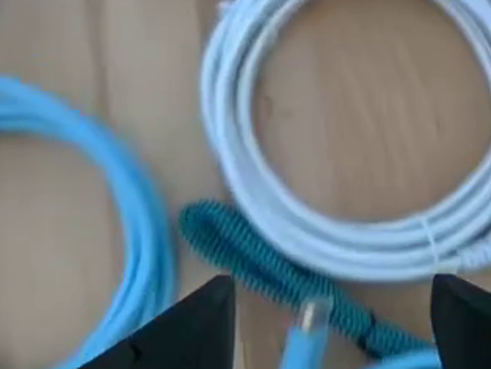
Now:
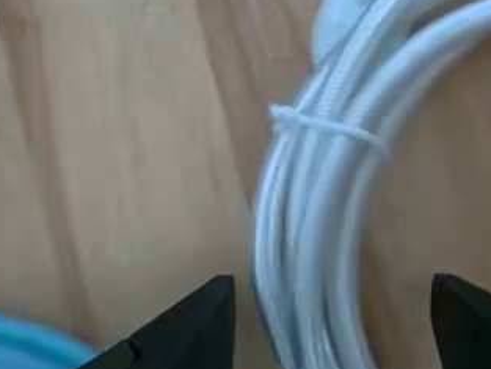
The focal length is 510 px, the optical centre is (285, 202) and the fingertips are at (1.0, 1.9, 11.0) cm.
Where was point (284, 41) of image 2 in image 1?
out of view
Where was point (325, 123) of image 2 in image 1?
[244, 10]
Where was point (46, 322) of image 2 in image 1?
[82, 108]
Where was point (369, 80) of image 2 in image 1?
out of view
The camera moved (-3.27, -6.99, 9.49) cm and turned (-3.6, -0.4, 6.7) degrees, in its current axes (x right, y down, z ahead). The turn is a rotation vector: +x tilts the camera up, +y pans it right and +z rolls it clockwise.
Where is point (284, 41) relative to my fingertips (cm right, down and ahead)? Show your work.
In image 1: out of view, so can't triangulate
Depth by eye ≈ 11.9 cm
Right of the camera = (x - centre x) × depth / focal length = (284 - 285) × 11.9 / 510 = 0.0 cm
Down from the camera = (y - centre y) × depth / focal length = (41 - 202) × 11.9 / 510 = -3.8 cm
Offset = (right, down, depth) - fingertips = (0.0, -3.8, 11.9) - (1.0, 1.9, 11.0) = (-1.0, -5.7, 0.9) cm
If I closed now, would that point be between the fingertips? no
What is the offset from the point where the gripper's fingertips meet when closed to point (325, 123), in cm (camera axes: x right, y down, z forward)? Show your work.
In image 1: (244, 10)
Lens distortion: small
Corrected for the turn = (244, 10) rotated by (3.6, 0.4, -6.7) degrees = (222, -21)
Disparity in y = -21 - 123 = -144 px
Pixels from centre = -21 - 202 = -223 px
Depth = (focal length × move down - pixels from centre × move ahead) / disparity = (510 × (-6.99) - (-223) × 9.49) / (-144) = (-3564.9 - (-2116.27)) / (-144) = -1448.63 / (-144) = 10.1 cm
Right of the camera = (x - centre x) × depth / focal length = (325 - 285) × 10.1 / 510 = 0.8 cm
Down from the camera = (y - centre y) × depth / focal length = (123 - 202) × 10.1 / 510 = -1.6 cm
Offset = (right, down, depth) - fingertips = (0.8, -1.6, 10.1) - (1.0, 1.9, 11.0) = (-0.2, -3.5, -0.9) cm
If I closed now, would that point be between the fingertips? no
